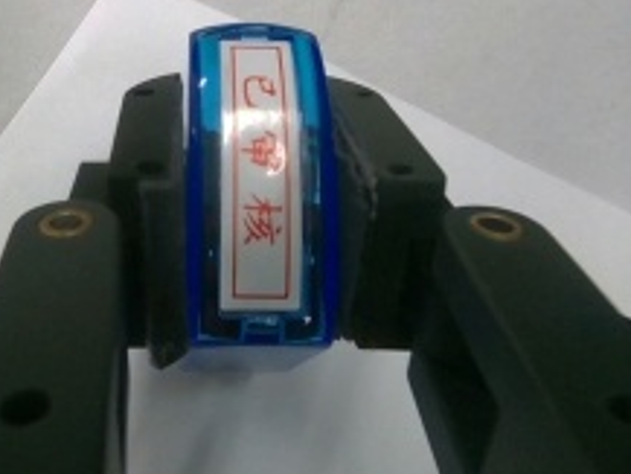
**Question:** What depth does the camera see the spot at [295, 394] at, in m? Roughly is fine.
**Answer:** roughly 0.13 metres

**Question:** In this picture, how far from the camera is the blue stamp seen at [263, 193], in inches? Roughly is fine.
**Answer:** roughly 3 inches

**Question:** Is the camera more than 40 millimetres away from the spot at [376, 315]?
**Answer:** yes

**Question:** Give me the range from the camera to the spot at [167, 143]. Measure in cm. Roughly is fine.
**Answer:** roughly 8 centimetres

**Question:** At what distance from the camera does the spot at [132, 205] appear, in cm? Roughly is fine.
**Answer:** roughly 8 centimetres

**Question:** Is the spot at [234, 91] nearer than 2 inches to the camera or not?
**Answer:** no

